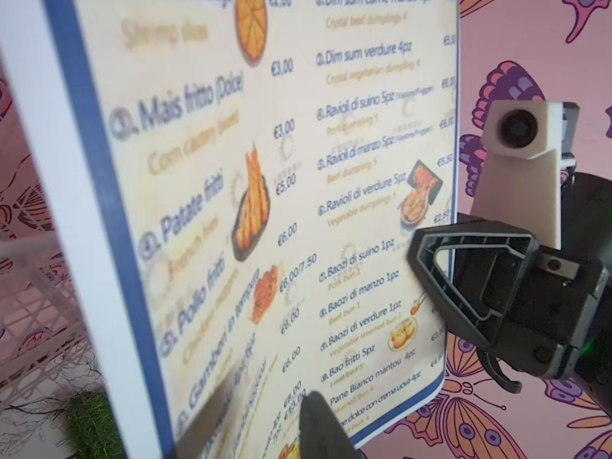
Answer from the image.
In this picture, how far from the camera is the surface at (92, 202) in centimeters? A rough figure will do.
~5 cm

Work out which of the surface at (300, 252) and the surface at (585, 269) is closer to the camera.
The surface at (300, 252)

What is the distance between the camera and the surface at (560, 140) in centimeters? A rough figure will do.
~24 cm

Could you figure out which of the surface at (496, 336) and the surface at (359, 194) is farther away?
The surface at (496, 336)

